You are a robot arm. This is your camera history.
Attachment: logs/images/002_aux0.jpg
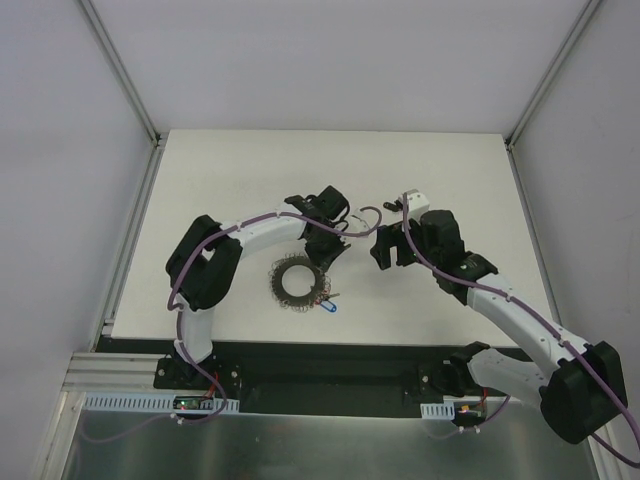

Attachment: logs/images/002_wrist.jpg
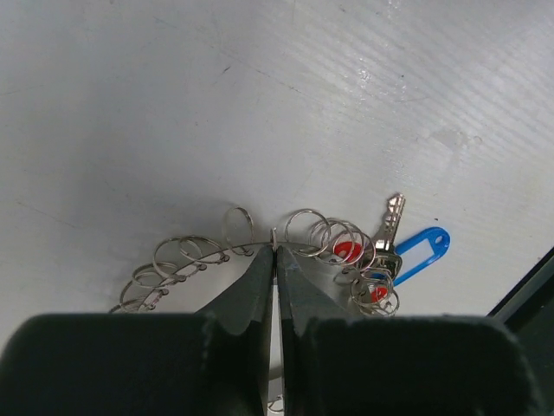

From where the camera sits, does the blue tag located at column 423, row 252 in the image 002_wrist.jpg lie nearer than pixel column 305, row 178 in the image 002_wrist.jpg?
no

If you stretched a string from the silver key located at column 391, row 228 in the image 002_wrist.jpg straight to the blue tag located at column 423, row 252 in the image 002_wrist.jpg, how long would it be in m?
0.031m

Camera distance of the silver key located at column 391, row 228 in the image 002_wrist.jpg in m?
0.178m

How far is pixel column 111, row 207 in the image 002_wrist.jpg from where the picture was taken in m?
0.148m

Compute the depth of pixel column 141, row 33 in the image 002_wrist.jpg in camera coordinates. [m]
0.117m

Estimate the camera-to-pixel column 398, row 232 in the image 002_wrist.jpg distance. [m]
0.183m

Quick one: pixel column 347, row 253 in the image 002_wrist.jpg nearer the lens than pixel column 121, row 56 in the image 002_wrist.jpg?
no

